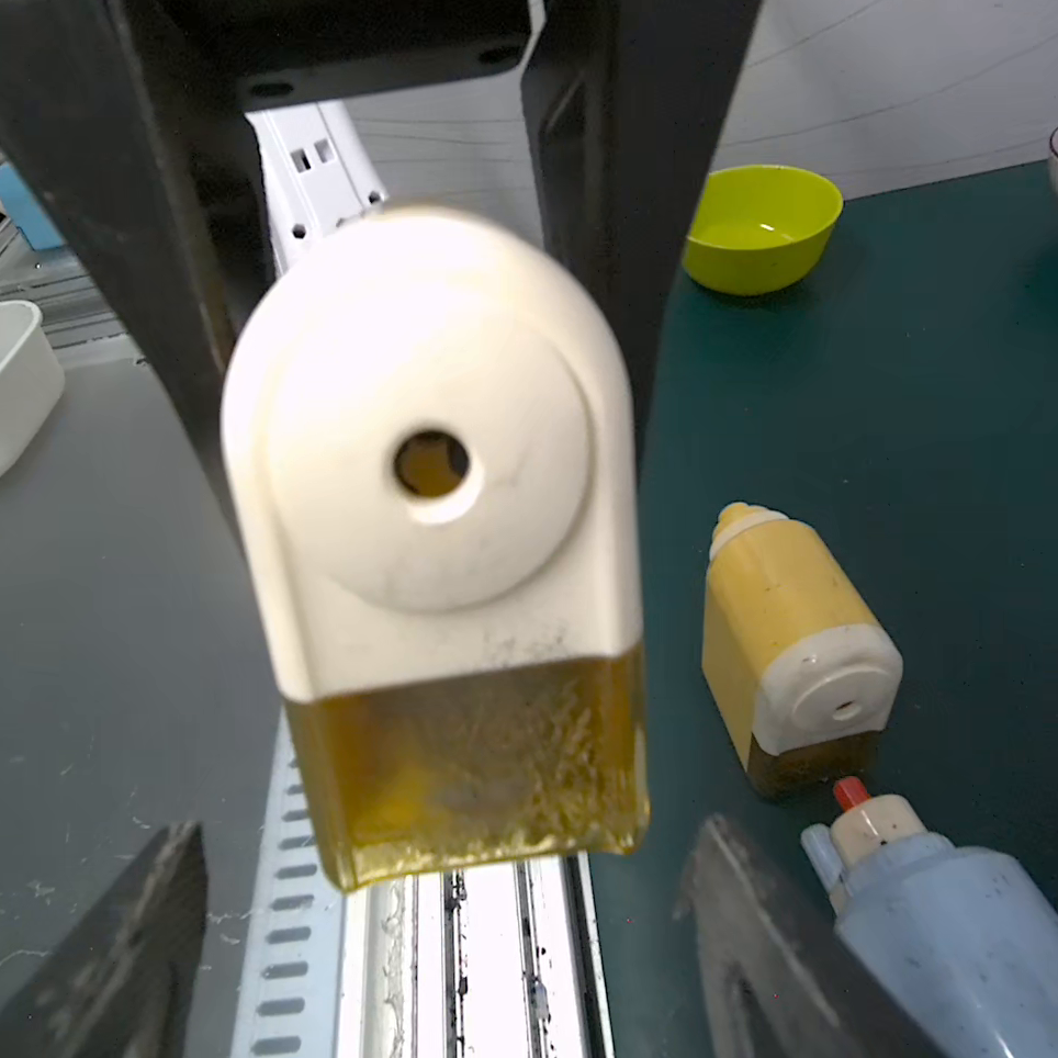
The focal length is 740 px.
| est. length of the cream-and-yellow sharpener at (428, 389) | 3.0 in. |
| the cream-and-yellow sharpener at (428, 389) distance to camera | 2.8 in. |
| the cream-and-yellow sharpener at (428, 389) width estimate | 1.7 in. |
